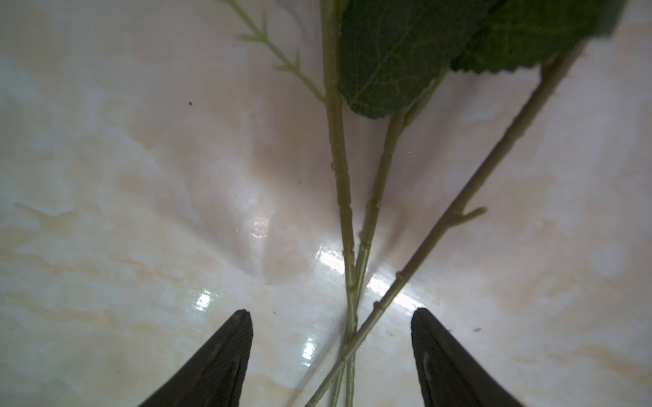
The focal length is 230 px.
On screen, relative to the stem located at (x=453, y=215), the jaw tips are lower.
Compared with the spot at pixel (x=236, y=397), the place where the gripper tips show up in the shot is higher.
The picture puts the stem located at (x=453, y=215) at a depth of 9.2 centimeters.
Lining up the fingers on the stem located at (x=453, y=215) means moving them 5.0 centimeters right and 4.0 centimeters up.
